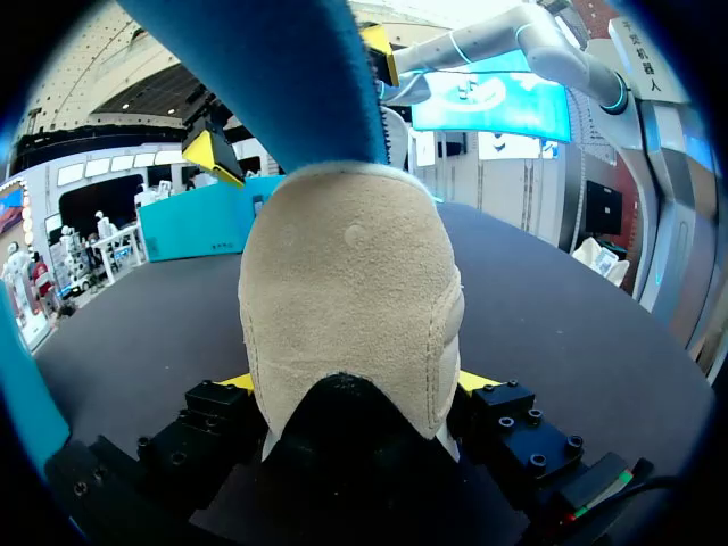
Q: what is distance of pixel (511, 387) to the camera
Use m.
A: 0.068 m, roughly.
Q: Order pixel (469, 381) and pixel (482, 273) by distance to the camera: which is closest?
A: Pixel (469, 381), by the look of it.
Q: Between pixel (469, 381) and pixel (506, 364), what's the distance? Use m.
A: Around 0.090 m.
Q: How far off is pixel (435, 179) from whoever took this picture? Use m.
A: Maybe 5.503 m.
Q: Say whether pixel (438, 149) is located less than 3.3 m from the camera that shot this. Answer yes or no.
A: No.
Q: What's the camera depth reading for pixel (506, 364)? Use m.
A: It's roughly 0.143 m from the lens.
